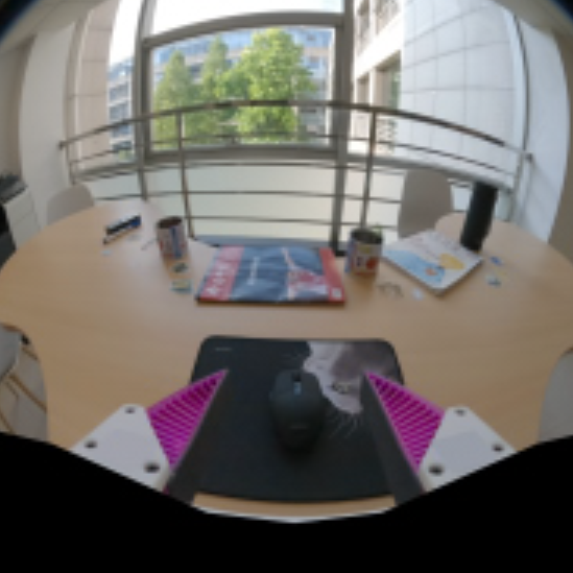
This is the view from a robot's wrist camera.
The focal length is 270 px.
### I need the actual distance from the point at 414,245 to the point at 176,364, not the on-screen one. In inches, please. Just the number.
24.6

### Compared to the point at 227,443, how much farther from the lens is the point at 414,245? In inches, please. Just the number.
15.1

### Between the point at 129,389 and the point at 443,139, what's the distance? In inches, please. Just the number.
85.4

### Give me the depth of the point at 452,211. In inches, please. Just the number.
52.8

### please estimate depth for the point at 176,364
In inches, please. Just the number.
14.9

